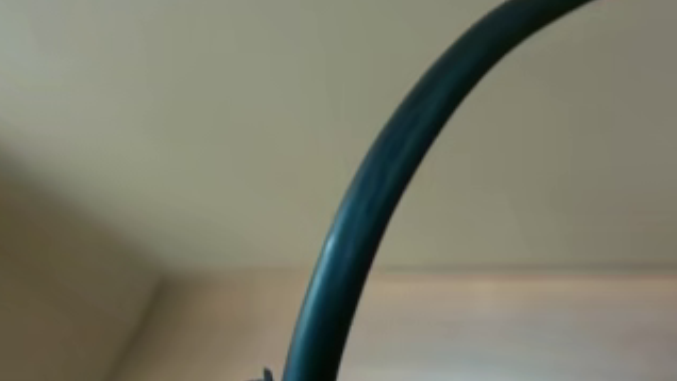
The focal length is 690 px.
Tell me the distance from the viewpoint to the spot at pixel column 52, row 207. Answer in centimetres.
102.6
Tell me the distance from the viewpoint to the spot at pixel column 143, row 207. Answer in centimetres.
91.1
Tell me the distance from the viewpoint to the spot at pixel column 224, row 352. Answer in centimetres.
89.5
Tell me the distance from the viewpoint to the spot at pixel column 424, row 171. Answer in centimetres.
58.3
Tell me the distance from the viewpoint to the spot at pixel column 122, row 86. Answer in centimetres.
65.5
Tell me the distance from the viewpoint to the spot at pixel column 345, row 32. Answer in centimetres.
47.2
